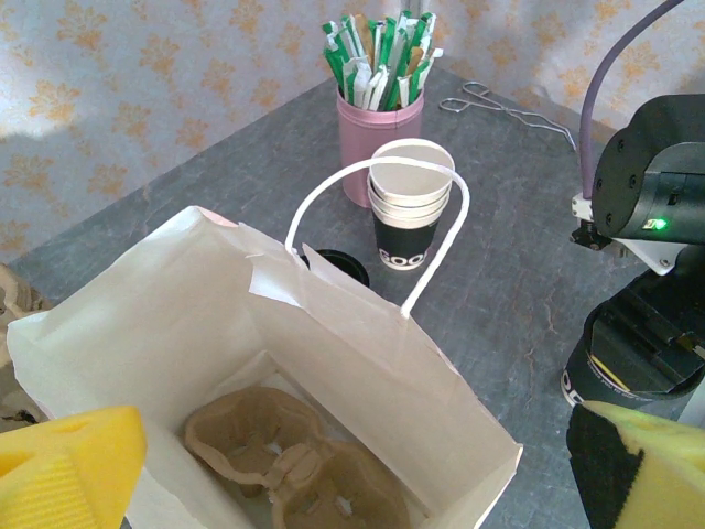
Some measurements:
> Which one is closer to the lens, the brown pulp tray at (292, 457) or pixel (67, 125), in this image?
The brown pulp tray at (292, 457).
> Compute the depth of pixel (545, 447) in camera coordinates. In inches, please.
16.3 in.
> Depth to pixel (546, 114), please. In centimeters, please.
77.6 cm.
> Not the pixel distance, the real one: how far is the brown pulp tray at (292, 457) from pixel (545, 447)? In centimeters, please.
24.5 cm.
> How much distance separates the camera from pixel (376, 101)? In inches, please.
18.4 in.
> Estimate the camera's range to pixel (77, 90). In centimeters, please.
52.5 cm.
